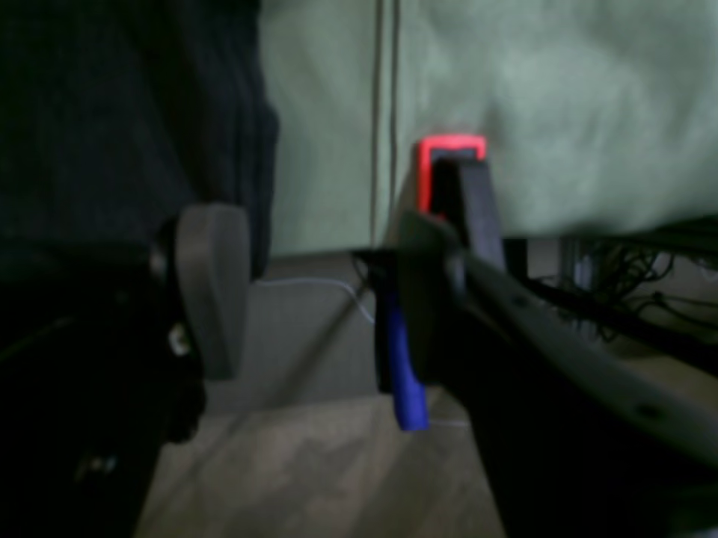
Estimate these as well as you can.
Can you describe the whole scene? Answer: Blurry dark gripper fingers reach in from the lower part of the view, in front of pale green fabric with a seam and a piece of dark cloth. A black object with a red edge is near the right finger, and a blue object sits lower down. Tangled dark cables are visible on the right, and the lower background is a dull grey-brown surface.
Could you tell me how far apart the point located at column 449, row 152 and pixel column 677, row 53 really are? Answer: approximately 0.116 metres
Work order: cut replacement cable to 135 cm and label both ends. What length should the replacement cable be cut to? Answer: It should be cut to 135 cm.
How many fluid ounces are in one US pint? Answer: 16 fluid ounces
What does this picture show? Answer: It shows a close view past a dark gripper of pale green and dark fabric, with a black and red object, a blue object and some cables nearby.
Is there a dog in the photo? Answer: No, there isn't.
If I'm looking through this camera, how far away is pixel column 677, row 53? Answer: approximately 0.195 metres
